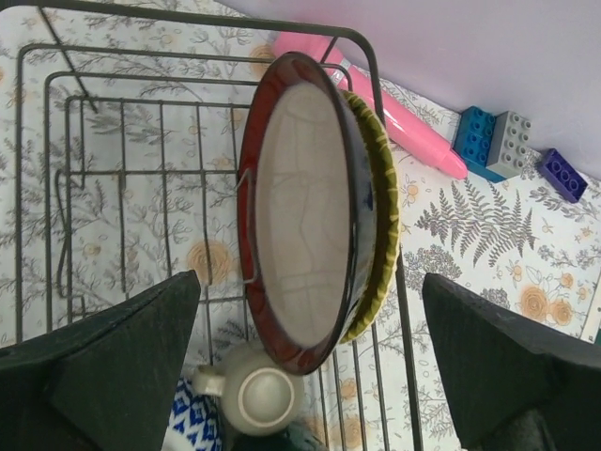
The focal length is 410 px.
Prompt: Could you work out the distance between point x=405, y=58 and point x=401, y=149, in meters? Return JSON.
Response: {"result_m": 0.090}

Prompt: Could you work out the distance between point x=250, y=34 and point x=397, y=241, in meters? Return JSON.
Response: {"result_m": 0.291}

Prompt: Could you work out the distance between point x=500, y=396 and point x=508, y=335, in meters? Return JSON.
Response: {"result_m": 0.013}

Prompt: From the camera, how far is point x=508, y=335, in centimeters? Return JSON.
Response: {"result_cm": 8.4}

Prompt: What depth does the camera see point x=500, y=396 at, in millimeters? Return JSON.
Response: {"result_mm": 85}

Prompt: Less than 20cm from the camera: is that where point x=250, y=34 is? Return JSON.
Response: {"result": false}

